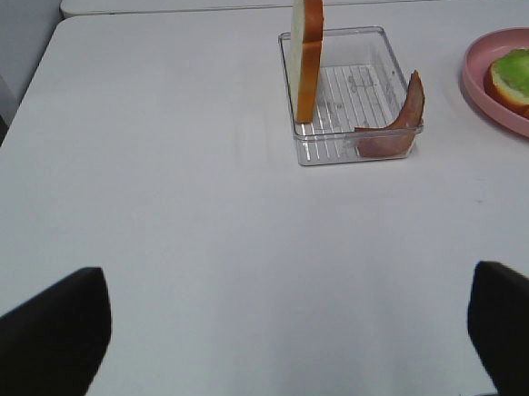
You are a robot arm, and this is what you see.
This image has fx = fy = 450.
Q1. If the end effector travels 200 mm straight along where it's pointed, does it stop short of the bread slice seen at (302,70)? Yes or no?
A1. Yes

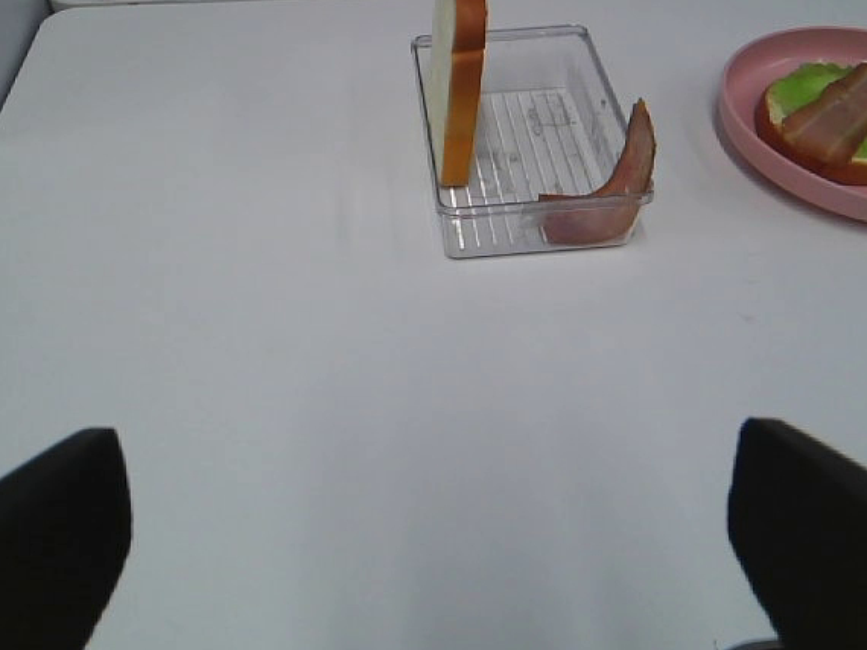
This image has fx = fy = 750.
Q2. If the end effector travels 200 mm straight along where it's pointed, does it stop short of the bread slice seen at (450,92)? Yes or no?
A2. Yes

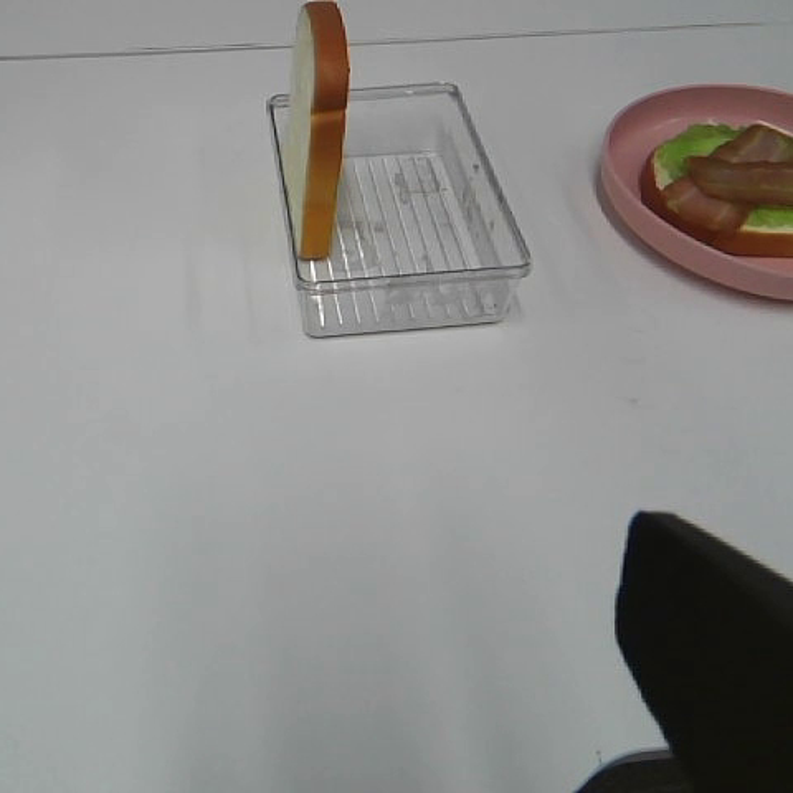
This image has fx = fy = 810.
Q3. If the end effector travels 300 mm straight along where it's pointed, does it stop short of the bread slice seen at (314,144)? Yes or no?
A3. Yes

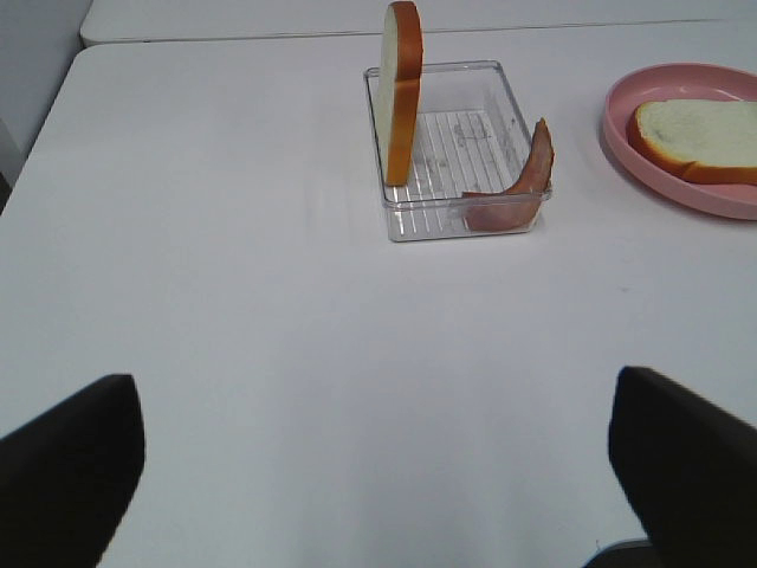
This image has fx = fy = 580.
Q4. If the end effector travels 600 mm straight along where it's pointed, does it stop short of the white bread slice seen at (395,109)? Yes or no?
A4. No

